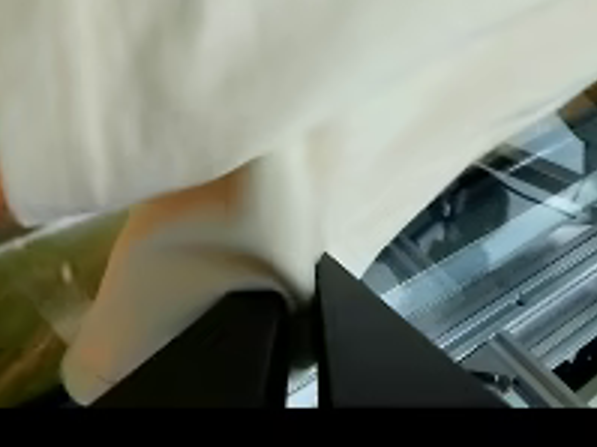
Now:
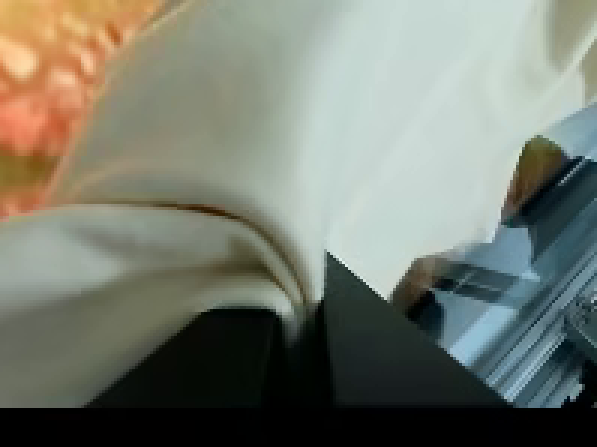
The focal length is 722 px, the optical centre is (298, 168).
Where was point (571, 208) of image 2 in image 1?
out of view
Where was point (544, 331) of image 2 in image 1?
out of view
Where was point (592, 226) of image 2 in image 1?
out of view
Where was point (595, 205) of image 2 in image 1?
out of view
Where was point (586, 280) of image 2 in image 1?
out of view
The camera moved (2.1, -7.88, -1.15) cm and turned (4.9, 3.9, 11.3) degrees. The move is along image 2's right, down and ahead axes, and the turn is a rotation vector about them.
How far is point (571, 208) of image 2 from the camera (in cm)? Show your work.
Same point in image 1: out of view, so can't triangulate
Depth ≈ 55.2 cm
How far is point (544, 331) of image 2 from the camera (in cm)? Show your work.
Same point in image 1: out of view, so can't triangulate
Depth ≈ 58.4 cm
